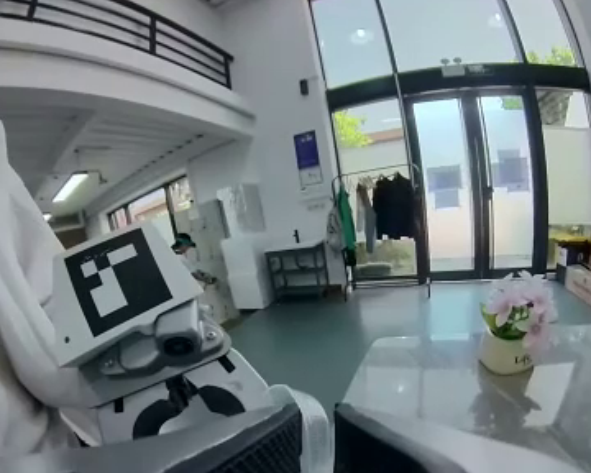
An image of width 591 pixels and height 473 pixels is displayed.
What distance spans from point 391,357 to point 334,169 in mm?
2811

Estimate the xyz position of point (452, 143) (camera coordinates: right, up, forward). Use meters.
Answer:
(1.851, 1.199, 2.668)

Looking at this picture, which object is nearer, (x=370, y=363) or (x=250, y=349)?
(x=370, y=363)

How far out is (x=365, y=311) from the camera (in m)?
2.496

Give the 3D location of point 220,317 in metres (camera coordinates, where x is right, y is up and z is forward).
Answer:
(-1.015, -1.055, 3.146)

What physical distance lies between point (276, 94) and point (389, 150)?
1.681 metres

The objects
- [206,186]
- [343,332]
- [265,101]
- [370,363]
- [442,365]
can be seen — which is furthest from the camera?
[206,186]

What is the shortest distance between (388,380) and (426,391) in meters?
0.085

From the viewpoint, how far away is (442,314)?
2038 millimetres

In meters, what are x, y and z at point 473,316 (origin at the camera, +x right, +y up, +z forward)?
(1.647, -0.683, 1.872)

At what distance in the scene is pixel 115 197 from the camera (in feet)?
15.369

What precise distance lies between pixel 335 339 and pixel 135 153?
11.965 ft

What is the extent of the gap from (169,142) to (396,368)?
12.666 ft

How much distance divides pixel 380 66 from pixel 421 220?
2.034m

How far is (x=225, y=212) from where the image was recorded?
11.004ft

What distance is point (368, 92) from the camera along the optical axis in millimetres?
2957

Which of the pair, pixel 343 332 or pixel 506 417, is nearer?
pixel 506 417

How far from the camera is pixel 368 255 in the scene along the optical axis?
10.751ft

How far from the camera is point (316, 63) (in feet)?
10.033

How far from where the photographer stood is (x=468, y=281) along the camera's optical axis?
270.5 centimetres

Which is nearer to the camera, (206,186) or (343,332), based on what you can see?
(343,332)

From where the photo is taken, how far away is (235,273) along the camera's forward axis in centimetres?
321.9

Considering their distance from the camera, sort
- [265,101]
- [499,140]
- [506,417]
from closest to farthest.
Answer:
[506,417], [499,140], [265,101]
